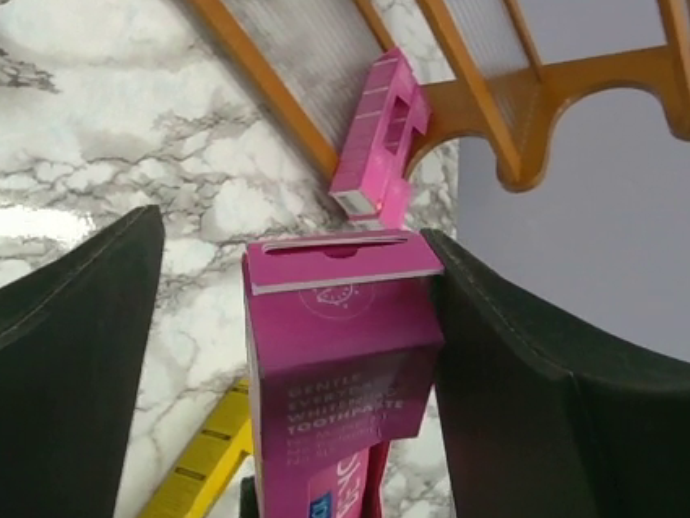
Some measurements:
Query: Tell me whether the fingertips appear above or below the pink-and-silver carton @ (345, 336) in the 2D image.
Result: above
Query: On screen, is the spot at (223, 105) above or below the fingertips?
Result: above
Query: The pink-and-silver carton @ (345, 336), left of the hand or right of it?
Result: right
